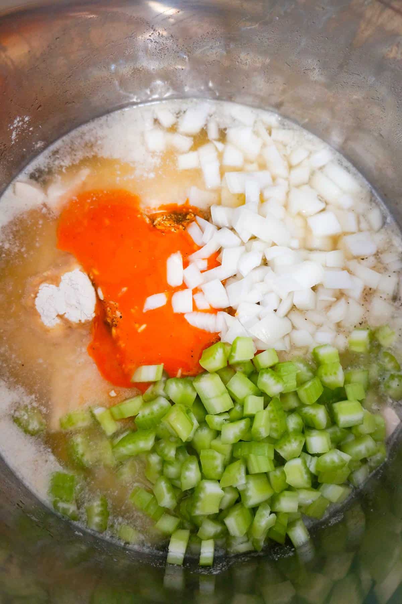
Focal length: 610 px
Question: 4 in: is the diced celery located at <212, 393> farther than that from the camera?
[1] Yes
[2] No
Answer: [1] Yes

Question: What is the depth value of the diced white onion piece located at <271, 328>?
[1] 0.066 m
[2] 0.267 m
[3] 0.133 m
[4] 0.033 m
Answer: [2] 0.267 m

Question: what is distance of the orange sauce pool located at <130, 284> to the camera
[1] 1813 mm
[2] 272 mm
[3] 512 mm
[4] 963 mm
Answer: [2] 272 mm

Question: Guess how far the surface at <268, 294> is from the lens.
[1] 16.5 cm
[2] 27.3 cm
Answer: [2] 27.3 cm

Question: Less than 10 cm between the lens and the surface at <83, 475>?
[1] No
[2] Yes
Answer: [1] No

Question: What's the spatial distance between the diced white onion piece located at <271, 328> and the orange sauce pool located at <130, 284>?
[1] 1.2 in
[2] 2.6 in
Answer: [2] 2.6 in

